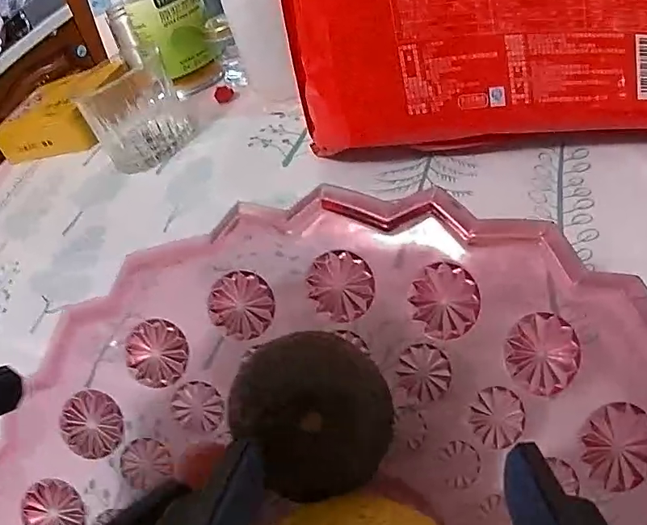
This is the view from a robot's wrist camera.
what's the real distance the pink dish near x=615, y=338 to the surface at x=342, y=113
Roughly 20.7 centimeters.
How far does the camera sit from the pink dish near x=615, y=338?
Roughly 13.6 centimeters.
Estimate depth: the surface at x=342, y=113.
Roughly 28.9 centimeters.
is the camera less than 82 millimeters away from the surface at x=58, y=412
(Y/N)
N.
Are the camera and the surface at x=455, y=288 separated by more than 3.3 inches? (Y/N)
Y.
